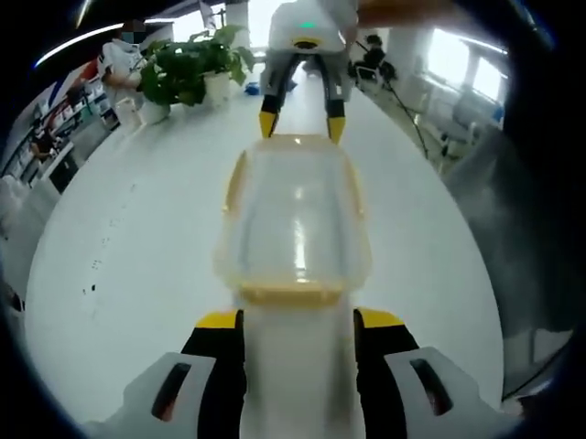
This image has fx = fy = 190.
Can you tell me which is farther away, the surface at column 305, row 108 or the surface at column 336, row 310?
The surface at column 305, row 108, it's more distant.
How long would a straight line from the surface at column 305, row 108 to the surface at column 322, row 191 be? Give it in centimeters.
Looks like 33.8 centimetres.
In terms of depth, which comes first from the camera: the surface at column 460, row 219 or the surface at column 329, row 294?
The closer one is the surface at column 329, row 294.
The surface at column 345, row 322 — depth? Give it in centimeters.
That's 15.9 centimetres.
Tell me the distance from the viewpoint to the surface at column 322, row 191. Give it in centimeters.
Roughly 24.6 centimetres.
